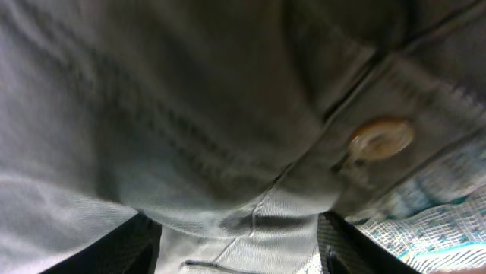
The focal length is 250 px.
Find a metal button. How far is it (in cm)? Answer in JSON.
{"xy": [382, 138], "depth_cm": 7.6}
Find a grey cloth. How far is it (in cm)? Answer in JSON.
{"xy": [186, 106], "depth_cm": 7.8}
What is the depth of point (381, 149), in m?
0.078
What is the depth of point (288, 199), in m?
0.096
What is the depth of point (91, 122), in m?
0.086
